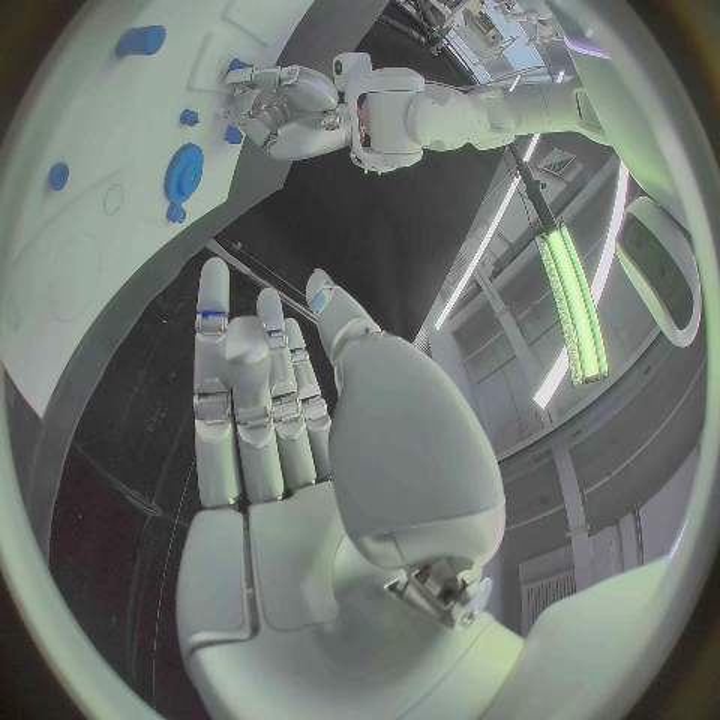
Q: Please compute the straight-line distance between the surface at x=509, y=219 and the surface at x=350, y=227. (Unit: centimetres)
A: Roughly 318 centimeters.
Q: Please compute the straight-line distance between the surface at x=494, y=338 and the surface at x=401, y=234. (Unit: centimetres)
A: Roughly 214 centimeters.
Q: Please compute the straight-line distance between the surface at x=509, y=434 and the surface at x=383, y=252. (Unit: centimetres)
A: Roughly 232 centimeters.
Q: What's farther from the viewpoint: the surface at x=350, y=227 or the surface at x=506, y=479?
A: Probably the surface at x=506, y=479.
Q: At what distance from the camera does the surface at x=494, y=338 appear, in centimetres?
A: Close to 243 centimeters.
